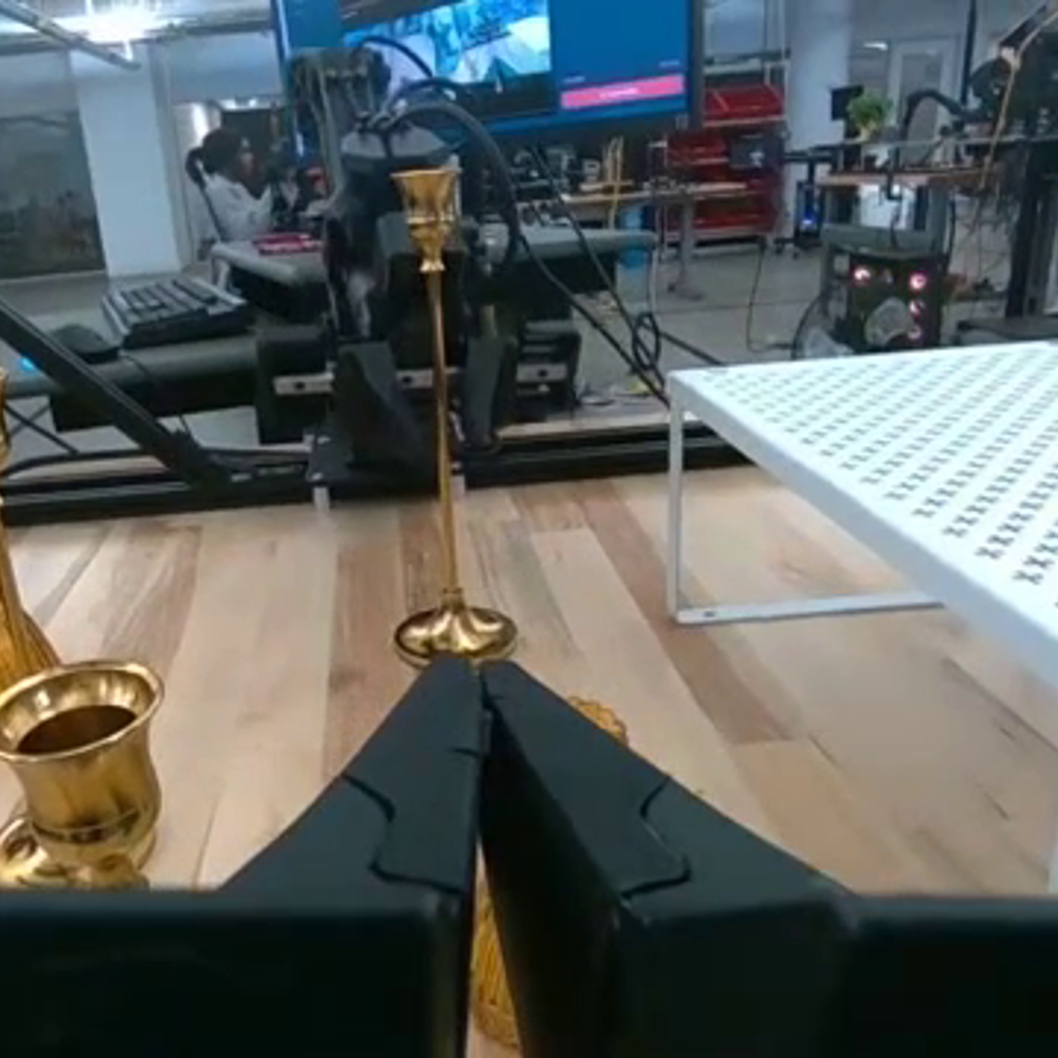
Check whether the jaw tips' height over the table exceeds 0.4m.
No.

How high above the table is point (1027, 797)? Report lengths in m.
0.000

